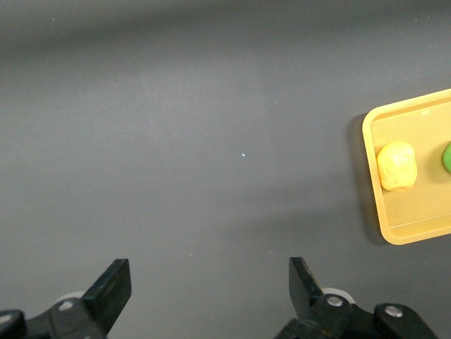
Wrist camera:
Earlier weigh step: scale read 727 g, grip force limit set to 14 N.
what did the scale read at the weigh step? 727 g
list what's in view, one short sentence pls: A yellow tray with a lumpy yellow item and a partly visible green item, on a grey surface, plus the black gripper fingers.
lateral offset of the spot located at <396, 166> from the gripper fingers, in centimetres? It comes to 30 centimetres right.
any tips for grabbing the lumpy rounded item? Close the fingers gently around its sides and check the grip before lifting, since its rounded shape could slip.
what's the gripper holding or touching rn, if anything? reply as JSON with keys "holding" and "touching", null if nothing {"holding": null, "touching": null}
